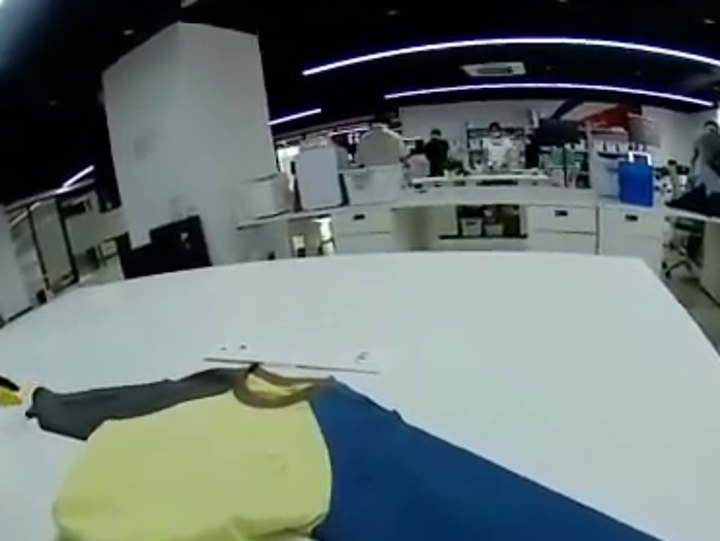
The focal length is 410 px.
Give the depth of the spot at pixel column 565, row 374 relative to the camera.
40.5 centimeters
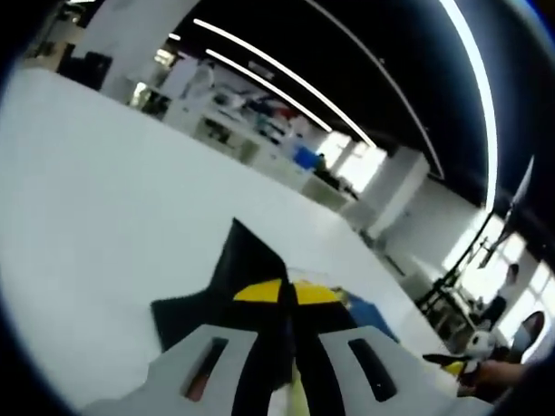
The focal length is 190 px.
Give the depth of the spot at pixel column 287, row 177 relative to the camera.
235.3 centimeters
